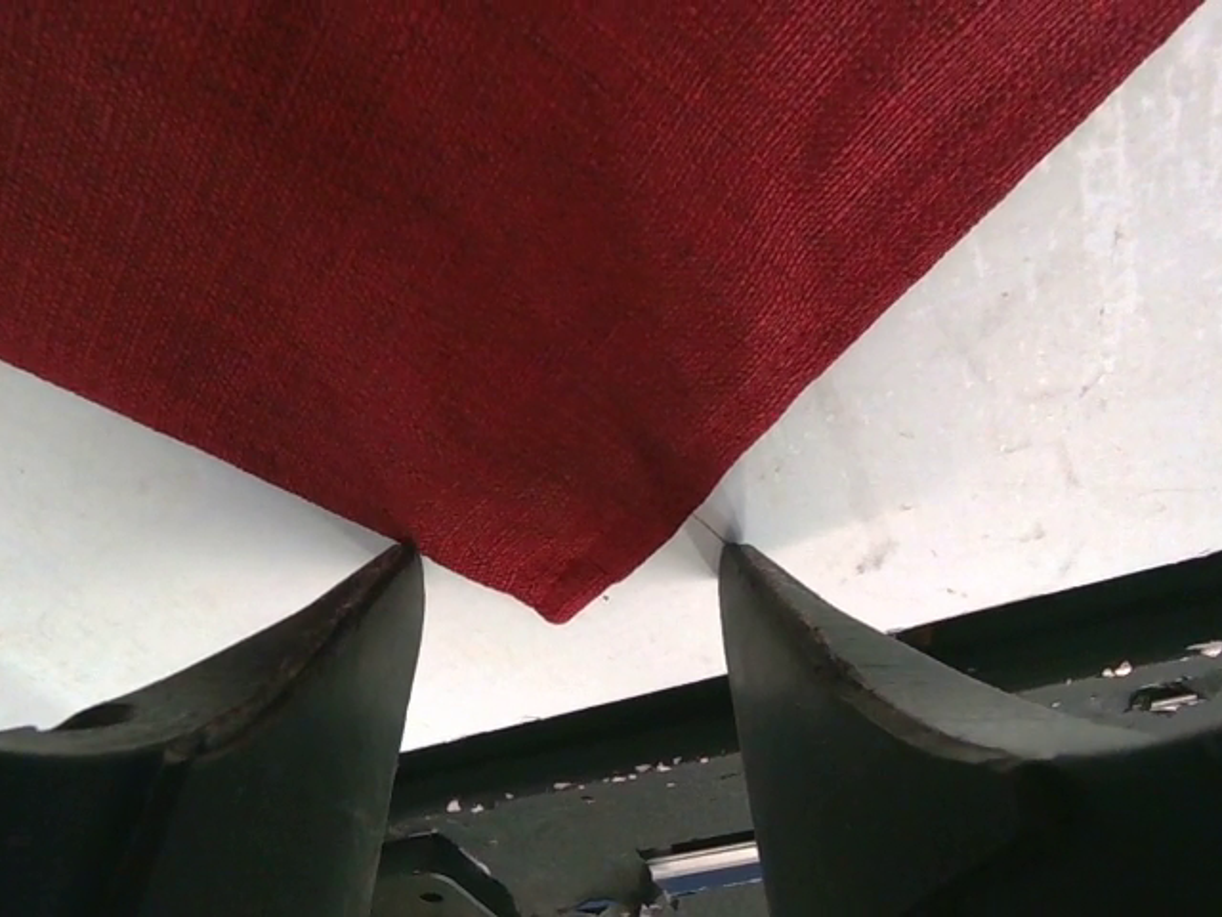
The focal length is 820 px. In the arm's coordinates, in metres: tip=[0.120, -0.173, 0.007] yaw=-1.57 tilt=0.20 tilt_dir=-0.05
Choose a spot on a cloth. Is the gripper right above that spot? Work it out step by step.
Cloth: at (463, 249)
Spot straight below the gripper: (568, 559)
Gap right in the picture: about -0.013 m
Gap up in the picture: about 0.060 m
Picture right, in the arm's axes = (cos(yaw), sin(yaw)) = (cos(-1.57), sin(-1.57)) = (0.001, -1.000)
Picture up, in the arm's axes = (-sin(yaw), cos(yaw)) = (1.000, 0.001)
Move = gap right * picture right + gap up * picture up = -0.013 * (0.001, -1.000) + 0.060 * (1.000, 0.001) = (0.060, 0.013) m
New position = tip + move = (0.120, -0.173) + (0.060, 0.013) = (0.180, -0.160) m
Distance to move = sqrt(0.060^2 + 0.013^2) = 0.061 m
Lined up (within 0.02 m)? 0.061 >= 0.02, so no
